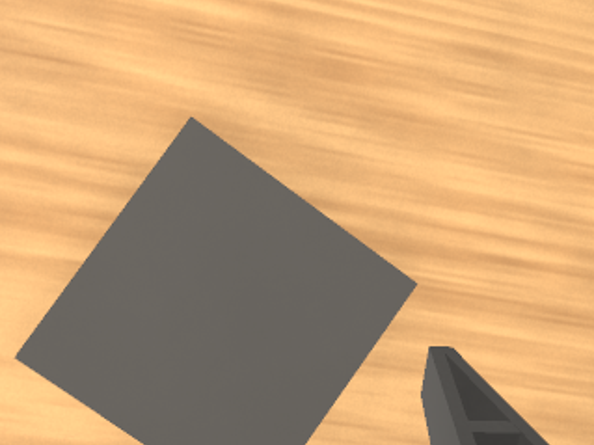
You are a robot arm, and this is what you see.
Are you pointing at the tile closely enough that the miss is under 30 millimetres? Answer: No
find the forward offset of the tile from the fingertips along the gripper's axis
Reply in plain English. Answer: The fingertips would draw level with the tile after a forward move of 77 millimetres.
